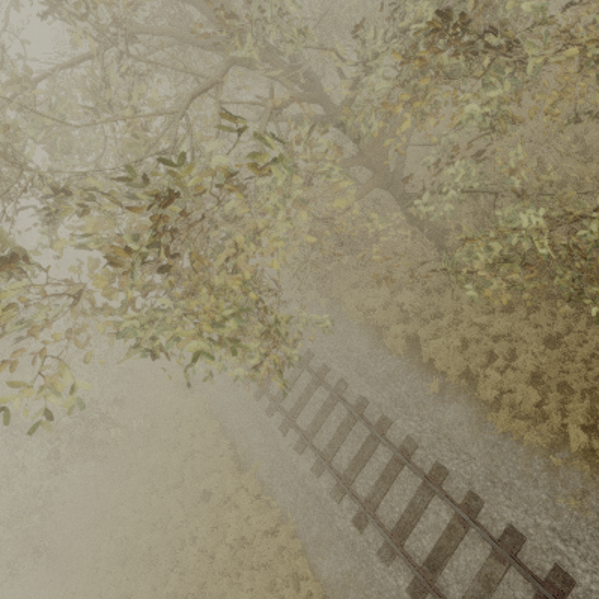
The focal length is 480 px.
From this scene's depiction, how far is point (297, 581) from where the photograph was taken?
1337 cm

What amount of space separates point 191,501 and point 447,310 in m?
11.0

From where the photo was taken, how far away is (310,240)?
24.2ft

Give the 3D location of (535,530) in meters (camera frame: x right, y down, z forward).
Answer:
(4.58, 4.43, 9.22)

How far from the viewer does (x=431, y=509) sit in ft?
35.7

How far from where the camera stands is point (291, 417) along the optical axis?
15340mm

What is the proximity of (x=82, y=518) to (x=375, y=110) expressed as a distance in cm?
2163

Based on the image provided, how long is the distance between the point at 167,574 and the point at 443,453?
11.1m

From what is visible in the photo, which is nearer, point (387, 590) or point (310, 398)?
point (387, 590)

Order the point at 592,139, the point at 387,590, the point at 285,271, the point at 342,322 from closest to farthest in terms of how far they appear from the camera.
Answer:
1. the point at 387,590
2. the point at 592,139
3. the point at 342,322
4. the point at 285,271

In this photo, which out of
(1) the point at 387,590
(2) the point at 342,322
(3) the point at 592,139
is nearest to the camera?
(1) the point at 387,590

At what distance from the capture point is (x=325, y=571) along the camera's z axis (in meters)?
12.3

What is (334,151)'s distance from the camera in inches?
367

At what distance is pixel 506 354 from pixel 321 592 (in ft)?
24.5

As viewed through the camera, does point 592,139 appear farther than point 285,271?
No

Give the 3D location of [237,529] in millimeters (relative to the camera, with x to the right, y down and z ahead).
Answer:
(-1813, 6983, 15543)

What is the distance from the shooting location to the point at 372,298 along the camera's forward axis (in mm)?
16041

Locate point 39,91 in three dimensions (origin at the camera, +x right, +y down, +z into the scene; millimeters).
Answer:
(-4360, -3571, 8392)

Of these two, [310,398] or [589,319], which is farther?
[310,398]

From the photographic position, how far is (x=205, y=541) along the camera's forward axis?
16377 mm

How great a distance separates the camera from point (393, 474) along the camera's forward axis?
39.0ft

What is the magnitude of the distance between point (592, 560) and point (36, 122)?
11.4m

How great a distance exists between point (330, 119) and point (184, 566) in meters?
14.2
